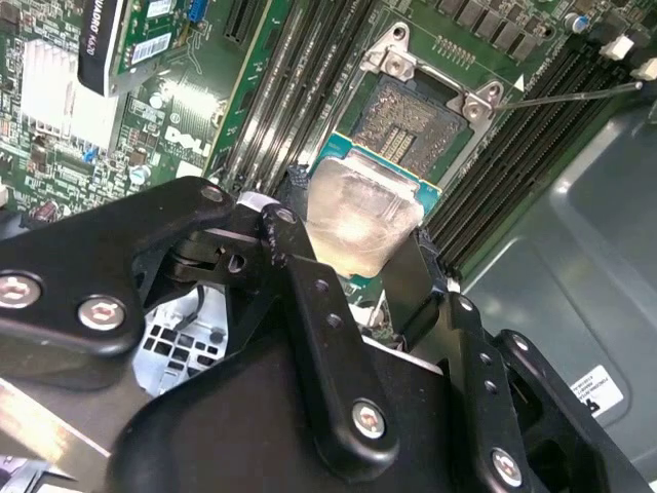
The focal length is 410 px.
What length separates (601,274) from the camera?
7.17 inches

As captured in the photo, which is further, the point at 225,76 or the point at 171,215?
the point at 225,76

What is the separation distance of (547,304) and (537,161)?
78 millimetres

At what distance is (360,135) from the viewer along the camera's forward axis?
0.700ft

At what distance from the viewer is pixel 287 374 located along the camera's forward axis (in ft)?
0.233

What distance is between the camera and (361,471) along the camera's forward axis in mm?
57

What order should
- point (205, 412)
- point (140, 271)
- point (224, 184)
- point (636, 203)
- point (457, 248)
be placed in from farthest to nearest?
point (457, 248), point (224, 184), point (636, 203), point (140, 271), point (205, 412)

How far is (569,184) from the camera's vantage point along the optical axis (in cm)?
22.3

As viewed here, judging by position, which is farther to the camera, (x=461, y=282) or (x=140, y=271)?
(x=461, y=282)

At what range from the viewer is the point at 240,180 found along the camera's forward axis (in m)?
0.226

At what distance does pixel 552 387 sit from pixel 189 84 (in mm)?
199

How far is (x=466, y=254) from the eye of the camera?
0.835 ft

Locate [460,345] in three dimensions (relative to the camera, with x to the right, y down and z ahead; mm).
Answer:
(32, 24, 96)

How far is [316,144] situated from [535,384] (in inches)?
6.22

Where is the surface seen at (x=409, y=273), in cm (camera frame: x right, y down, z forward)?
(2.8, 1.0, 14.0)

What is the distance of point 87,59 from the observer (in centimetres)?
13.3

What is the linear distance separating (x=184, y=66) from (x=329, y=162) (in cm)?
11.3
